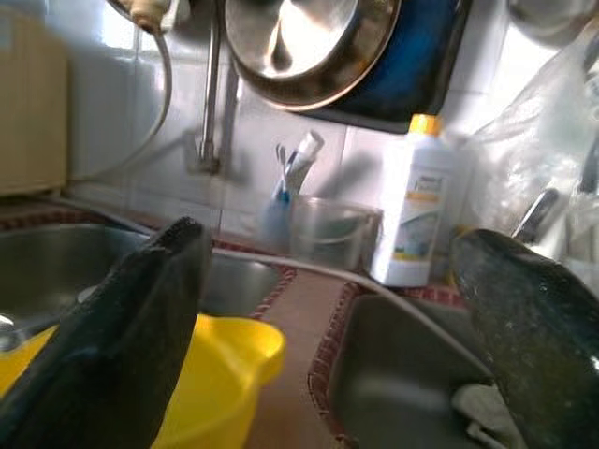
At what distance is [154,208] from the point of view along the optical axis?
0.692 metres

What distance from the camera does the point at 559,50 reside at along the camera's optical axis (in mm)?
500

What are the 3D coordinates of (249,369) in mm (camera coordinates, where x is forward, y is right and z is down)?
(191, -25, 77)

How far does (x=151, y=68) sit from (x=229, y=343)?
0.593 meters

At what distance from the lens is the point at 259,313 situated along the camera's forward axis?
0.378 metres

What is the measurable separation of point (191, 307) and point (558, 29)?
0.589 metres

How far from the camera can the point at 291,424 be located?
0.773 ft

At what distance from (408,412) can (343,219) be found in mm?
274

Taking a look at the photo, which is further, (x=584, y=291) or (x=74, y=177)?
(x=74, y=177)

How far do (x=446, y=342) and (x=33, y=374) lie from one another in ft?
1.721

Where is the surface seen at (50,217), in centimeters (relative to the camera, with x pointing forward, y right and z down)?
(59.5, -39.7, -0.3)

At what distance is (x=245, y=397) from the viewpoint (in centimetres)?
15.4

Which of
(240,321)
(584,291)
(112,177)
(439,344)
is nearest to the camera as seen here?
(584,291)

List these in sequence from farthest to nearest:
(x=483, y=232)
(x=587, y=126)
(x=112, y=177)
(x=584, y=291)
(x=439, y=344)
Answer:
(x=112, y=177) > (x=439, y=344) > (x=587, y=126) > (x=483, y=232) > (x=584, y=291)

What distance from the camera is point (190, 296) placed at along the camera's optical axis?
81mm

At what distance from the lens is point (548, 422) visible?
0.068 metres

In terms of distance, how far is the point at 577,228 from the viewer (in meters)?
0.463

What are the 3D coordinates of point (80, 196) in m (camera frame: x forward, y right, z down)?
(0.725, -0.424, -0.043)

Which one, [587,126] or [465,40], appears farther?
[465,40]

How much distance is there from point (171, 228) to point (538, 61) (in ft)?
1.954

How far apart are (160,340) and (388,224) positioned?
45.7 centimetres

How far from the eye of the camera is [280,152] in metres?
0.515

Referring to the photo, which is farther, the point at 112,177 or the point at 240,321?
the point at 112,177
